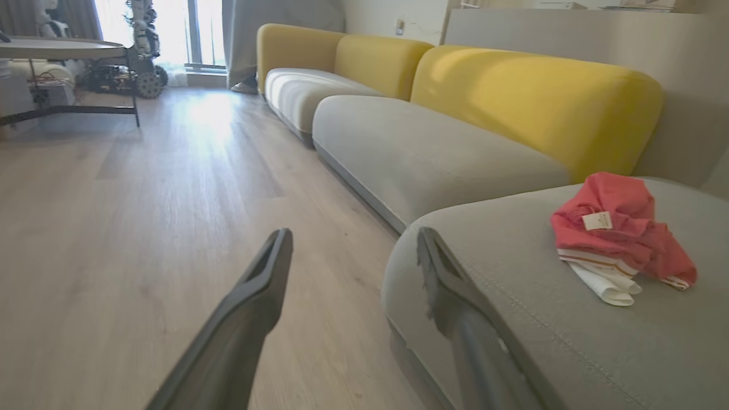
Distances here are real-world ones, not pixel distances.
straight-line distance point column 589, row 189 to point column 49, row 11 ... 3.38 meters
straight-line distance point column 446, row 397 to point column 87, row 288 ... 0.86 meters
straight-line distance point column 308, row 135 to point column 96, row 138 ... 1.11 meters
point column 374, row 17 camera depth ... 2.68 meters
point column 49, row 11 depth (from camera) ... 2.10 meters
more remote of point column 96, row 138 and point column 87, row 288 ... point column 96, row 138
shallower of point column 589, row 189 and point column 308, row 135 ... point column 589, row 189
